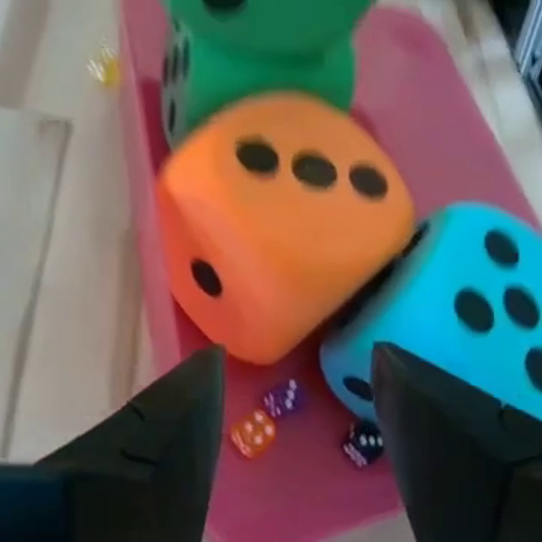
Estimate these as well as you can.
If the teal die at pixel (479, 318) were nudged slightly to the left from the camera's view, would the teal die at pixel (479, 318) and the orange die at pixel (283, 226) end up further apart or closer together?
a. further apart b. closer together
b
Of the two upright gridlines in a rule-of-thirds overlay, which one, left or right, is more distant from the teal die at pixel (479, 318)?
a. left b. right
a
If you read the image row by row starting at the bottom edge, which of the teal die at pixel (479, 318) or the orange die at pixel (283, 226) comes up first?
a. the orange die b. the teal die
b
